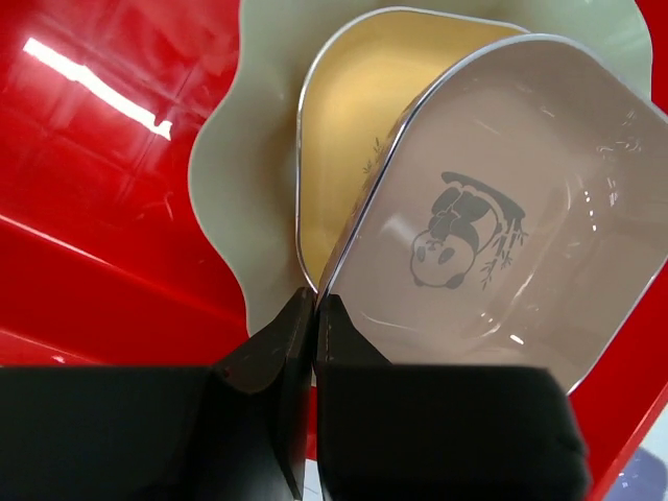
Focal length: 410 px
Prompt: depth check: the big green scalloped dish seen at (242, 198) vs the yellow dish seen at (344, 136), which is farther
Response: yellow dish

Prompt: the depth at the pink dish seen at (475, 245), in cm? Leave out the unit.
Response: 17.7

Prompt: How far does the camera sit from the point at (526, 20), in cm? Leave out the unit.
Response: 18.1

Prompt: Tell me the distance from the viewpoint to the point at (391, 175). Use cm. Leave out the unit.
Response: 14.8

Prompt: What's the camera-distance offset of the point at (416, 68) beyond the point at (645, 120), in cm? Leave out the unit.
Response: 4.0

